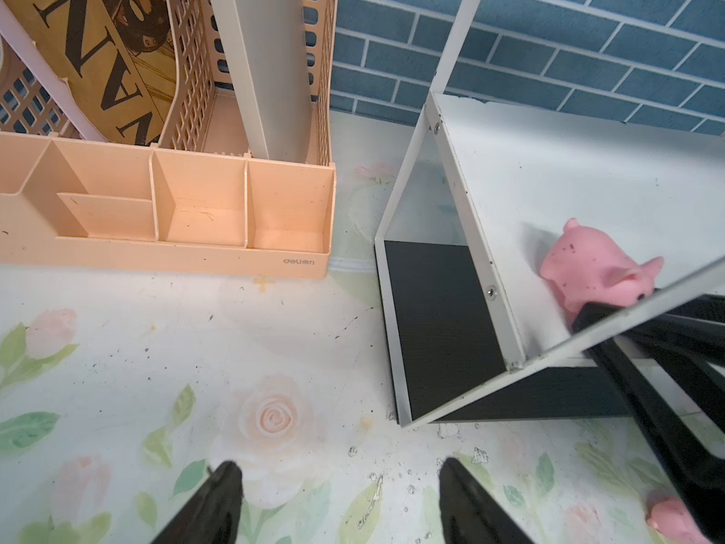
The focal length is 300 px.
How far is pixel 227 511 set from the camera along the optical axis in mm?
72

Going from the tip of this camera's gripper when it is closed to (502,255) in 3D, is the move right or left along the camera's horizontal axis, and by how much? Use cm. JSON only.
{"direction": "right", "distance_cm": 8.0}

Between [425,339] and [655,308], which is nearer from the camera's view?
[655,308]

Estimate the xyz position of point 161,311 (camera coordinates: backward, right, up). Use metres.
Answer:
(-0.276, -0.192, -0.036)

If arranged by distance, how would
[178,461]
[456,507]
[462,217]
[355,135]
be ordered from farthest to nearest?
[355,135] → [178,461] → [462,217] → [456,507]

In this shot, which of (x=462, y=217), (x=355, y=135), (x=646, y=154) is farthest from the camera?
(x=355, y=135)

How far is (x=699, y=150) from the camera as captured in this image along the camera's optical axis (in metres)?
0.28

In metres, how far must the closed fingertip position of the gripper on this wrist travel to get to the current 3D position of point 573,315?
0.12

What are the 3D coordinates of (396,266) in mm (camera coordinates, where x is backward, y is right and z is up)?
(-355, 37, 4)

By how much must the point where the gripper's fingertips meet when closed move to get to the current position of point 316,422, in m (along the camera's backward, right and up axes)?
(-0.168, -0.033, -0.069)

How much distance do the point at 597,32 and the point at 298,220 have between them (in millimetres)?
508

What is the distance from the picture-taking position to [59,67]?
0.22 meters

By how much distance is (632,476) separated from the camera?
307mm

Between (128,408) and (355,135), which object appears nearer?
(128,408)

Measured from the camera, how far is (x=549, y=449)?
0.30 metres

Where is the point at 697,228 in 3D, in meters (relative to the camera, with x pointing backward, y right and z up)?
(-0.219, 0.218, 0.026)

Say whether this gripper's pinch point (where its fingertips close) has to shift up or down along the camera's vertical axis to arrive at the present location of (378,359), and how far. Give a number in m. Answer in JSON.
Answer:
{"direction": "down", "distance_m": 0.027}

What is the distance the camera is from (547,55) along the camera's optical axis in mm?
505

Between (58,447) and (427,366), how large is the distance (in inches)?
12.28

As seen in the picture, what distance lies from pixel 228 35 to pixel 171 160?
109 millimetres

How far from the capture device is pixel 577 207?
203 mm

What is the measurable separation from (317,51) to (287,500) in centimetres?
49.3

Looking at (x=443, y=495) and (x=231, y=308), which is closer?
(x=443, y=495)

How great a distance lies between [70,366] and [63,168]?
0.16 meters

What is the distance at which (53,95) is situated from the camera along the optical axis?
21.8 cm

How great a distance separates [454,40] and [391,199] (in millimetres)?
130

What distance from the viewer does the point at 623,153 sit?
252mm
